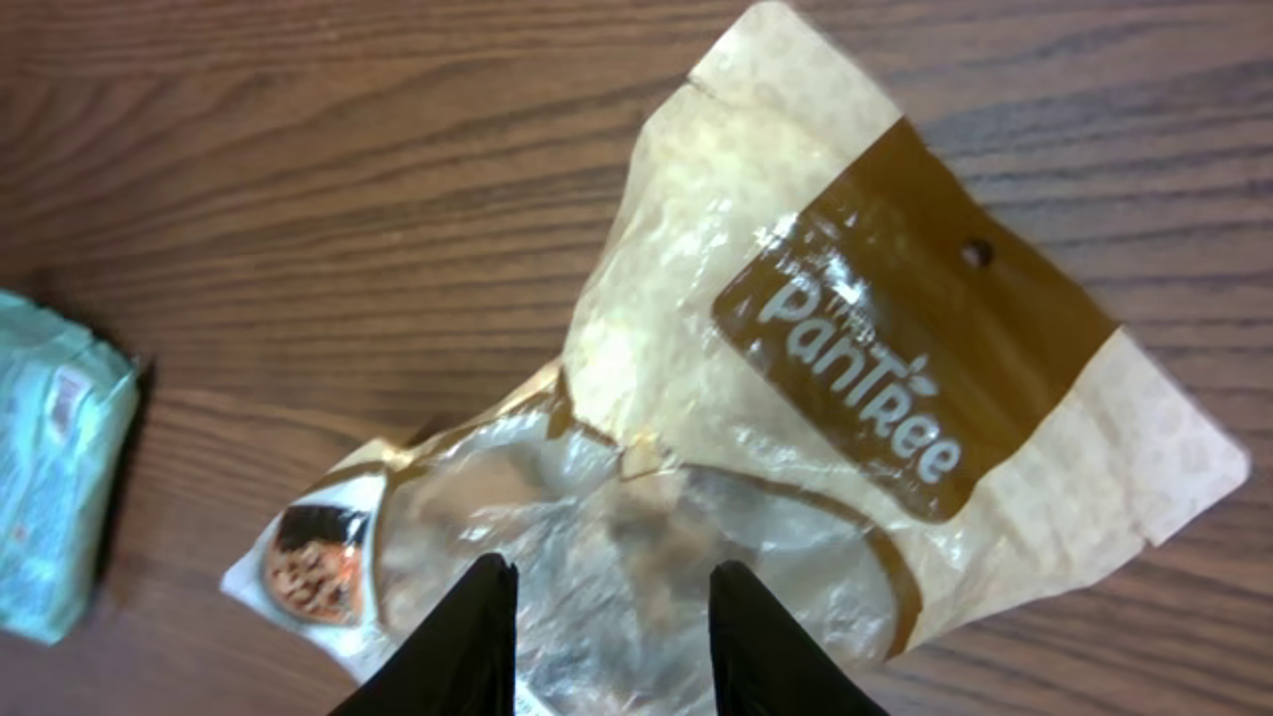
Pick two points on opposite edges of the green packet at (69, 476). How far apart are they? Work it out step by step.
Real span ≈ 12.8 cm
Endpoints: (69, 323), (69, 629)
Span in the image = 629 − 323 = 306 px
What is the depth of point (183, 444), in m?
0.254
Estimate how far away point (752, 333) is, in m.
0.147
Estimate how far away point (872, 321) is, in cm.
14.1
